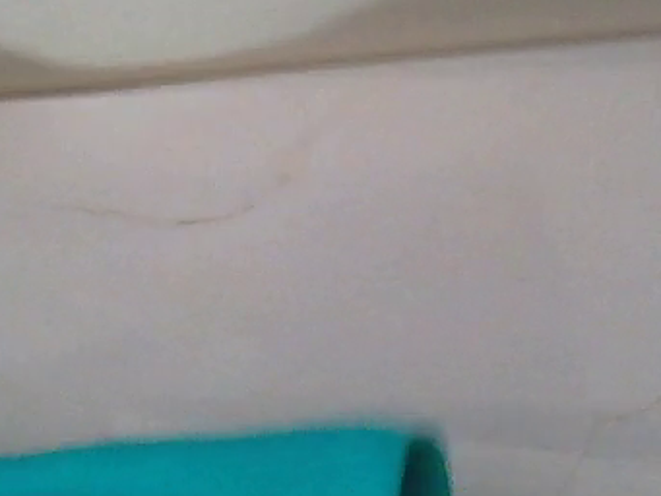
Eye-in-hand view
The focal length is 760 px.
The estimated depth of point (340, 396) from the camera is 0.277 metres.
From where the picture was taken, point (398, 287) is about 0.286 metres away.
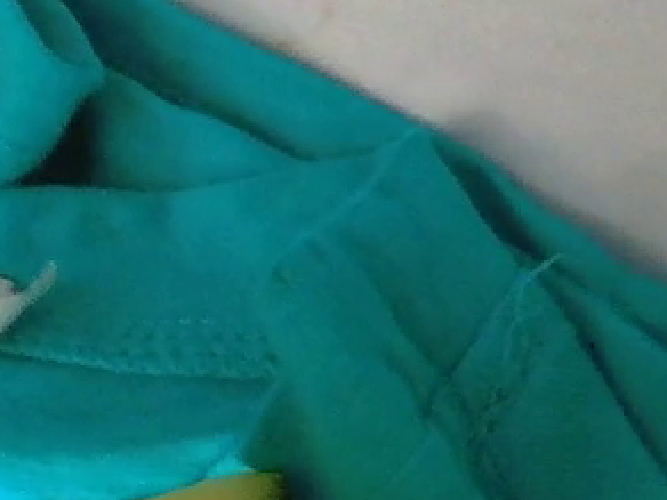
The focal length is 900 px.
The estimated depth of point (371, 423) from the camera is 0.082 metres.
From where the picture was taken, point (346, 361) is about 0.083 metres away.
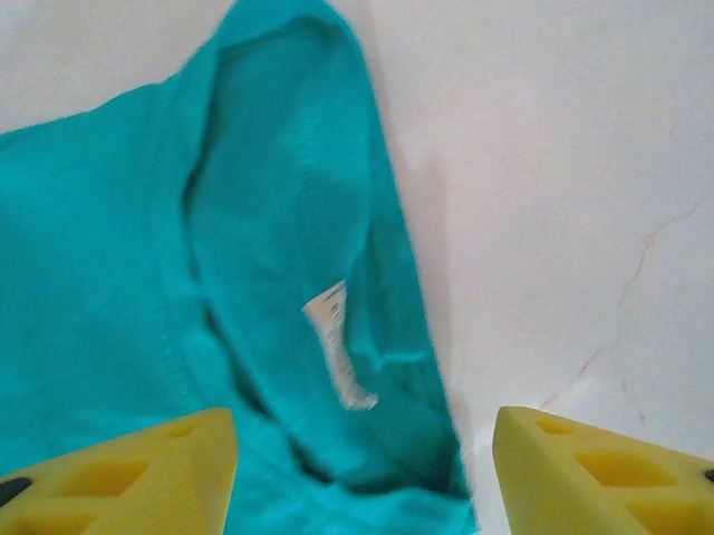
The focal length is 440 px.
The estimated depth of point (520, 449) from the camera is 0.080 metres.
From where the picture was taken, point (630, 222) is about 0.180 metres away.
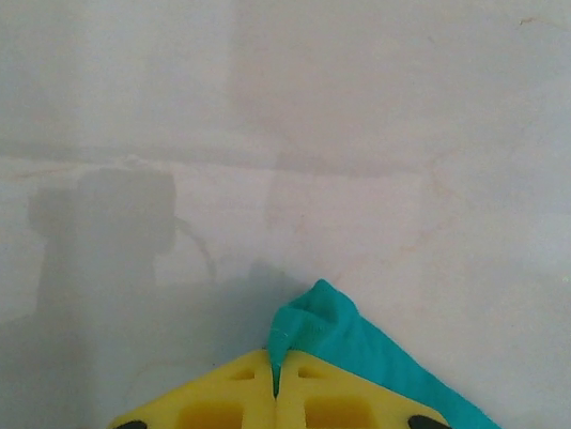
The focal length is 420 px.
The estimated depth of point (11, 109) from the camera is 0.089 metres.
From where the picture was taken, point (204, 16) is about 0.105 metres away.
